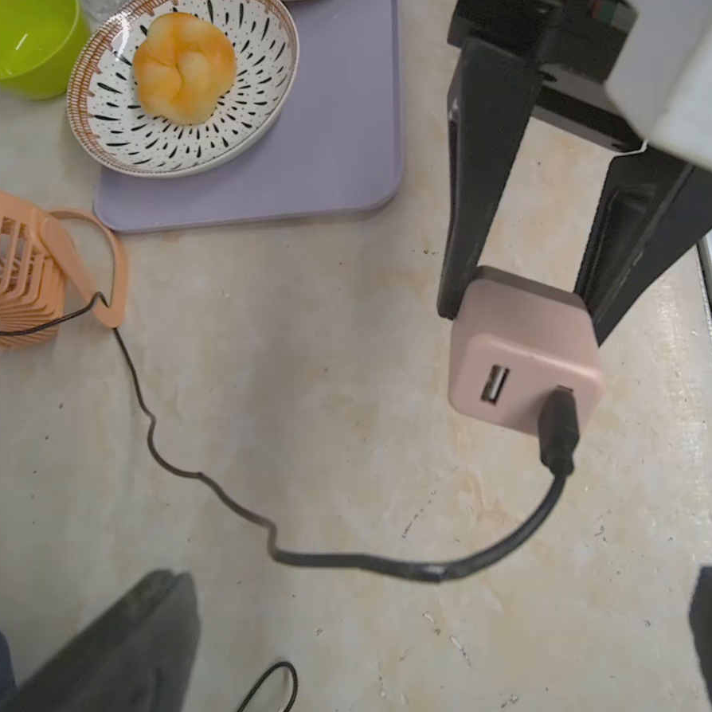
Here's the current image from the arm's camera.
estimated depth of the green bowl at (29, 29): 51 centimeters.
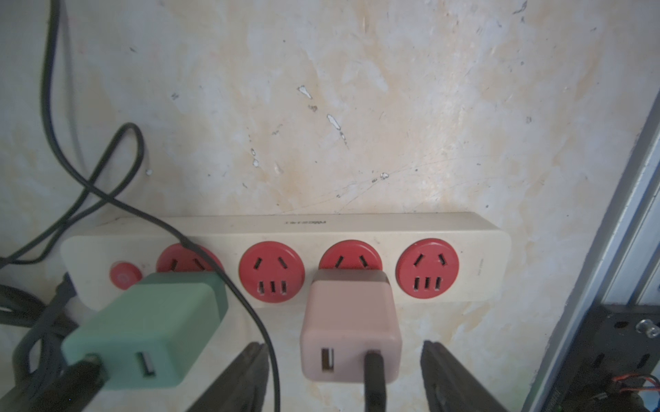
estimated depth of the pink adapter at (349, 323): 9 centimeters.
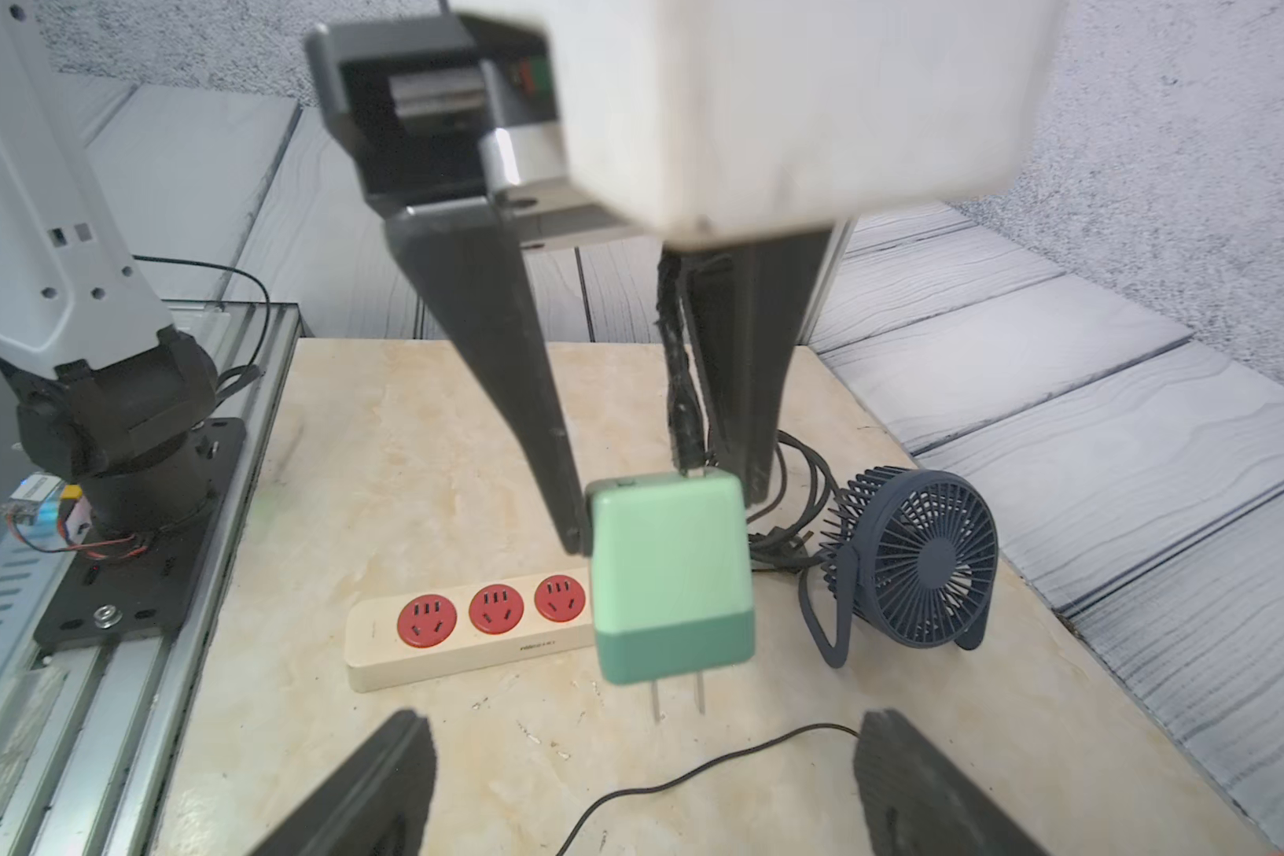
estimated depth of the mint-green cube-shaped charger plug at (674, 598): 13 centimeters.
